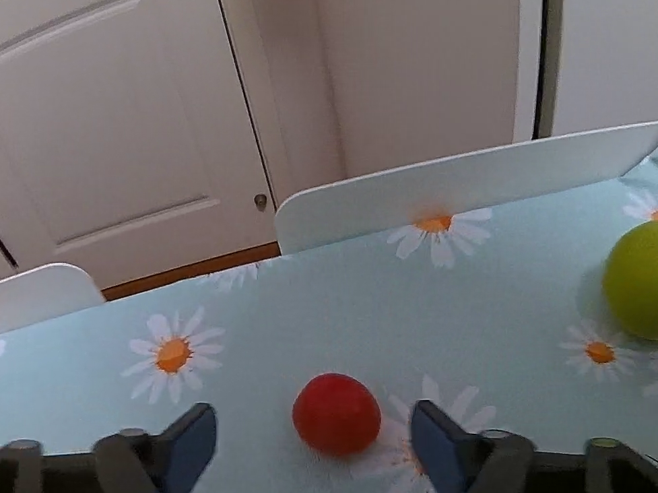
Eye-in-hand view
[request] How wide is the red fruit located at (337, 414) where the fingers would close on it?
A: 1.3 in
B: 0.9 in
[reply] A
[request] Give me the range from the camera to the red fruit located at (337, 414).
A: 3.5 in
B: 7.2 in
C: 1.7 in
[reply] B
